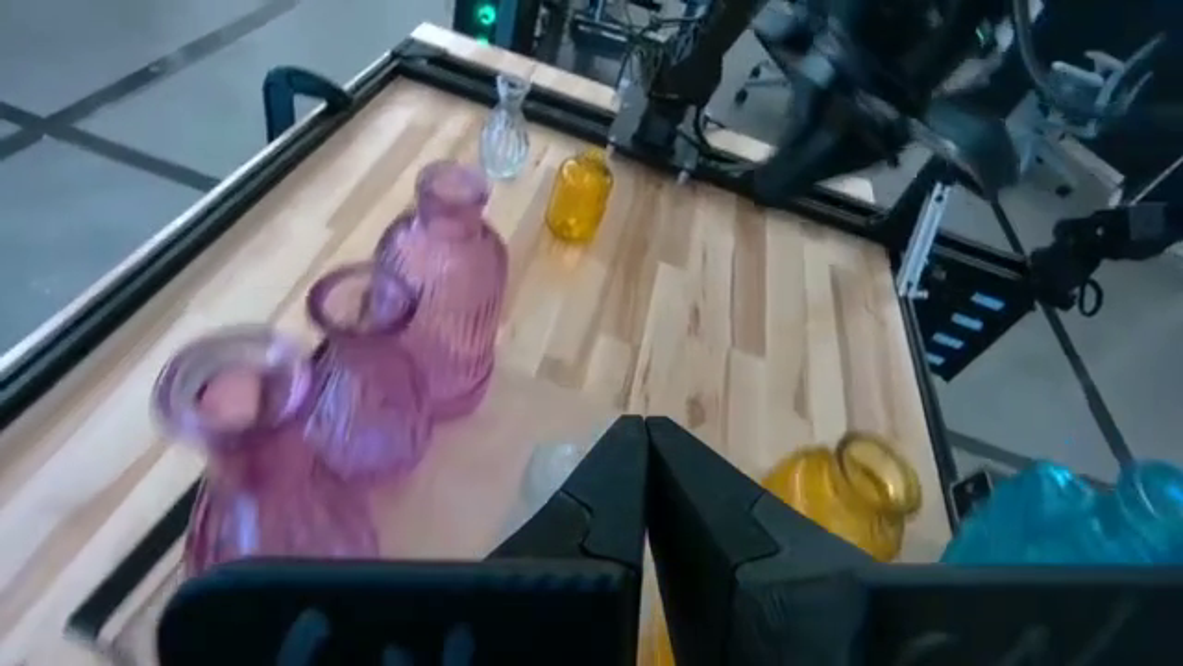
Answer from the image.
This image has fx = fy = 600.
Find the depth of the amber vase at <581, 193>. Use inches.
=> 25.1 in.
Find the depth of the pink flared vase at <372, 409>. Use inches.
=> 9.2 in.
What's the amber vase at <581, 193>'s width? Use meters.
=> 0.060 m.
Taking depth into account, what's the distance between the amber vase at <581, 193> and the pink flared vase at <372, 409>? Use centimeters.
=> 44.9 cm.
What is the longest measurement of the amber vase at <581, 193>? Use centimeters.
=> 10.4 cm.
